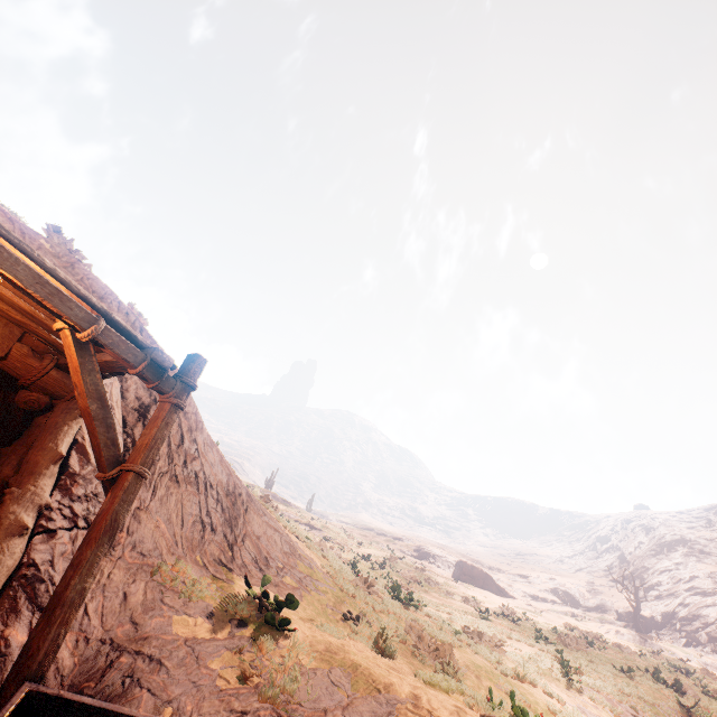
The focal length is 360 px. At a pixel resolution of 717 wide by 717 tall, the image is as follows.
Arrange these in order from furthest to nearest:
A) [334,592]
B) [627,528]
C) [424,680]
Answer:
1. [627,528]
2. [334,592]
3. [424,680]

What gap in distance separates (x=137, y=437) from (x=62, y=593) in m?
3.86

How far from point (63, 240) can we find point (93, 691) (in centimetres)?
1029

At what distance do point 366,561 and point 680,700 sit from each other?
58.5ft

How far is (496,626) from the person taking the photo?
17.2m

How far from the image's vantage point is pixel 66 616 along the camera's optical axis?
11.5ft

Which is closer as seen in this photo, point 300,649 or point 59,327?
point 59,327

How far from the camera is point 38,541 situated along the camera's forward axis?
14.6 ft

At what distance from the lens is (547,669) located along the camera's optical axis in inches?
481

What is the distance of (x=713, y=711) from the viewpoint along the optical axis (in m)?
12.1

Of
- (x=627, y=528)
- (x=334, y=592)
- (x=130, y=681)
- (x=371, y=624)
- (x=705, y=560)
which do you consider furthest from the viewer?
(x=627, y=528)

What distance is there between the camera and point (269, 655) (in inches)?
189

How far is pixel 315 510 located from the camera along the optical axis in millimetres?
71938

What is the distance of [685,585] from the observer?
1796 inches

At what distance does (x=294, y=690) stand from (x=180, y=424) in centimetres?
586

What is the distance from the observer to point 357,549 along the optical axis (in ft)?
111

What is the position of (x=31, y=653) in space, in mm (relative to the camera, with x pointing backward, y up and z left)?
(-3301, -2718, 3007)

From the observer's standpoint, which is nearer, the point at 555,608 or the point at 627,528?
the point at 555,608

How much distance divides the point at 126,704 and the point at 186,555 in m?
2.76

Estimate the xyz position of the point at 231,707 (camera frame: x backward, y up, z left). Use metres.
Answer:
(-4.14, -4.03, 1.47)

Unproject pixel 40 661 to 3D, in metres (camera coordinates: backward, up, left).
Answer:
(-3.32, -2.81, 2.94)

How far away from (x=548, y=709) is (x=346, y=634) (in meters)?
5.29

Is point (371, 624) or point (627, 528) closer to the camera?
point (371, 624)
